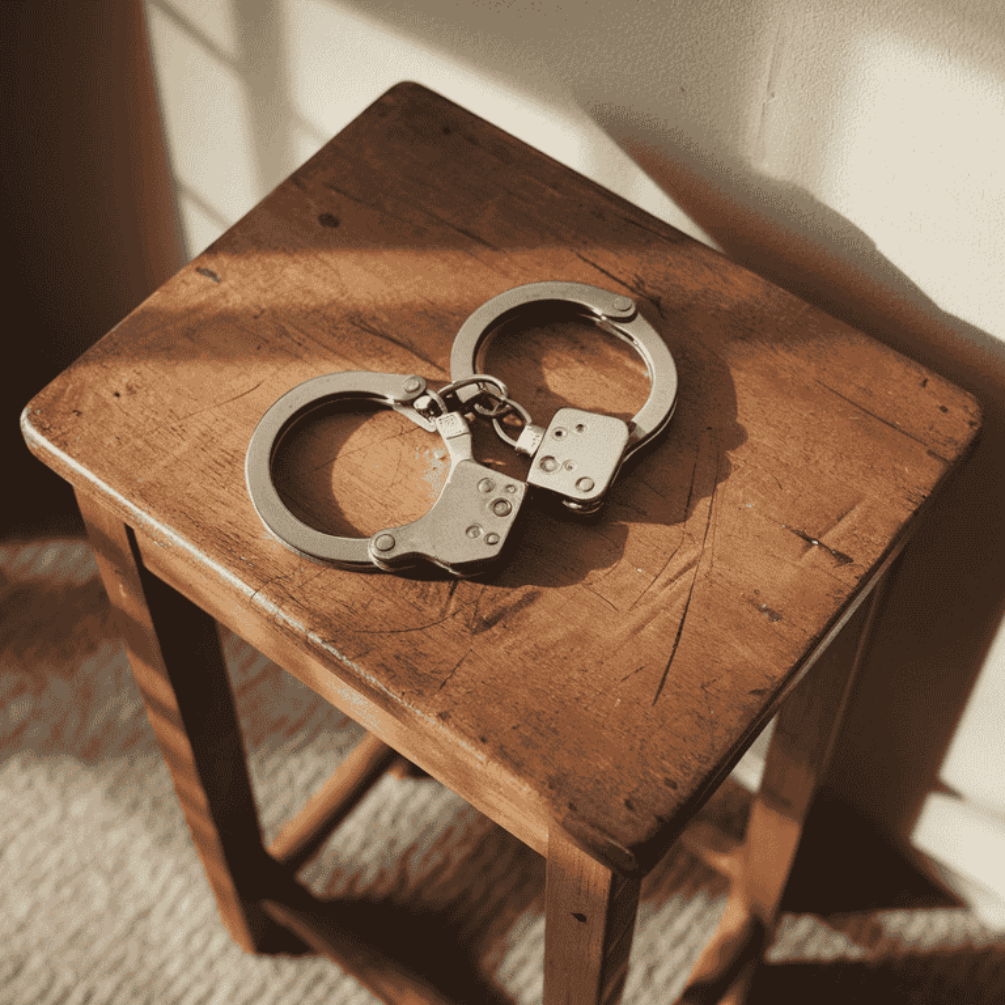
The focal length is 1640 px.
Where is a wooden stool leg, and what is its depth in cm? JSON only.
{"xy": [191, 729], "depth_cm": 76.1}
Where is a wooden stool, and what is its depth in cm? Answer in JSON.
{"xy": [573, 601], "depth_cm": 58.1}
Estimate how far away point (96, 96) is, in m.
0.957
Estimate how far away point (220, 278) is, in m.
0.664
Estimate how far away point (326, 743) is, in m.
1.029
